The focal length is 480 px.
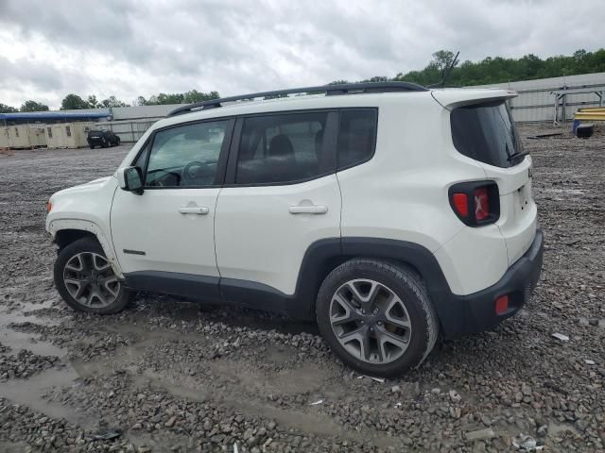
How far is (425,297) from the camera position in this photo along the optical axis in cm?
291

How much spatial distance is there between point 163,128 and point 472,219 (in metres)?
2.64

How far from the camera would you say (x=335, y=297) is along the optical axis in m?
3.16

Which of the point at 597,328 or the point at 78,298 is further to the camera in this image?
the point at 78,298

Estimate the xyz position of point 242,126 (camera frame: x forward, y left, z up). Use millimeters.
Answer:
(3584, 452, 751)

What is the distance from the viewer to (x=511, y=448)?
248 centimetres

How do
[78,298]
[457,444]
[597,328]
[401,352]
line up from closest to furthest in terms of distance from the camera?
[457,444] < [401,352] < [597,328] < [78,298]

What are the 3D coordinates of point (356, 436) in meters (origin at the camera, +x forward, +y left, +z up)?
(2.66, -0.30, -1.17)

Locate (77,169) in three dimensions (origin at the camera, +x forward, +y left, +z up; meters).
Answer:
(19.06, 9.02, 2.29)

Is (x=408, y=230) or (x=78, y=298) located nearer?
(x=408, y=230)

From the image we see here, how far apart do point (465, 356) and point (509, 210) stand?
111cm

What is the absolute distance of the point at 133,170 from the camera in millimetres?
3889

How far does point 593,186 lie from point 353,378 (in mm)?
8141

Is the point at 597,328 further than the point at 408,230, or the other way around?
the point at 597,328

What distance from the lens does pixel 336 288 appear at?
3.14 meters

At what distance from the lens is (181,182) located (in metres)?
3.85

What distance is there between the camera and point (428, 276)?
286 cm

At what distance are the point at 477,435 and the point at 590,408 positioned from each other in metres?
0.72

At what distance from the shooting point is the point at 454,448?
251 cm

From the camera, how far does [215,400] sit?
3.06 meters

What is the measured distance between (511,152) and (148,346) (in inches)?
122

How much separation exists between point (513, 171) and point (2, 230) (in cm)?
863

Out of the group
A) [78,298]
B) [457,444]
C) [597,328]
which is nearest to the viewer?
[457,444]
